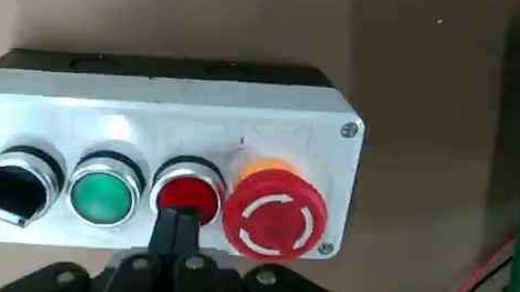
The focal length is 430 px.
[request] If a laser pointer's dot moved from the green button at (102, 199) to the red button at (275, 217) on a screen displaying this picture, would it travel left or right?
[reply] Right.
[request] If a robot told to pick up whichever of the red button at (275, 217) or the green button at (102, 199) is on the left grabbed the wrong one, which did it grab?
[reply] The red button.
